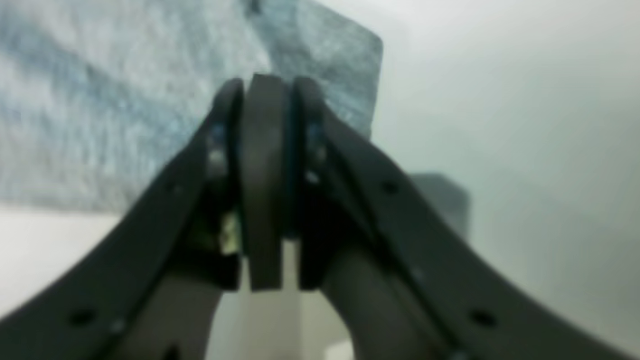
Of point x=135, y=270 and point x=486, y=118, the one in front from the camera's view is point x=135, y=270.
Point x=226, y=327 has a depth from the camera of 6 inches.
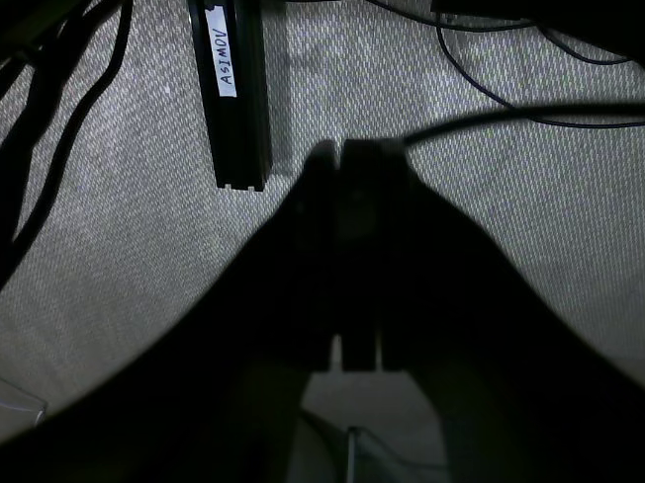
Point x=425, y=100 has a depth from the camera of 26 inches.
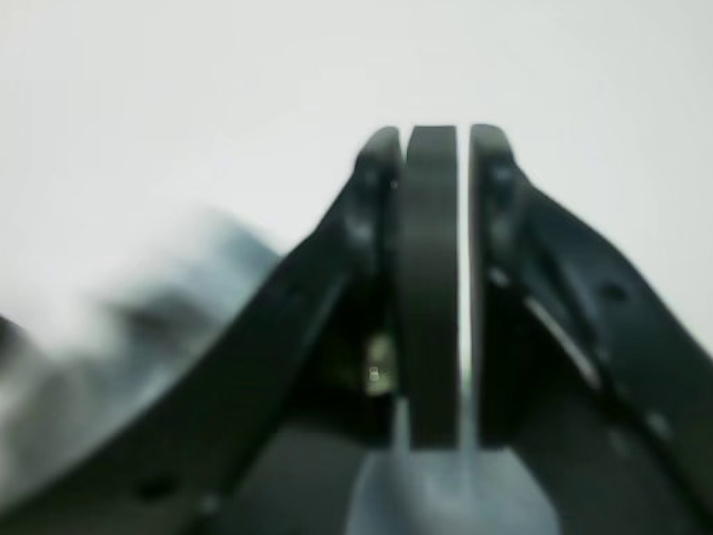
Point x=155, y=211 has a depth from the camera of 13 inches.
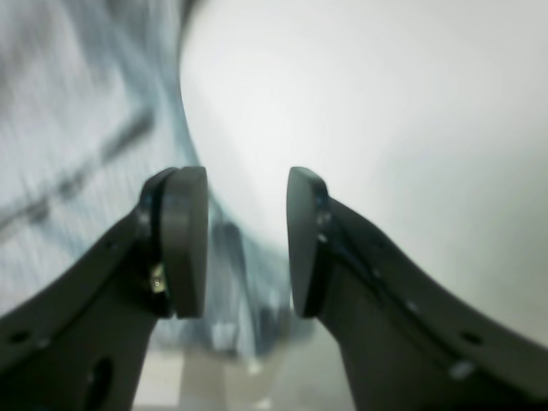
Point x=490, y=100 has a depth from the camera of 7 inches.
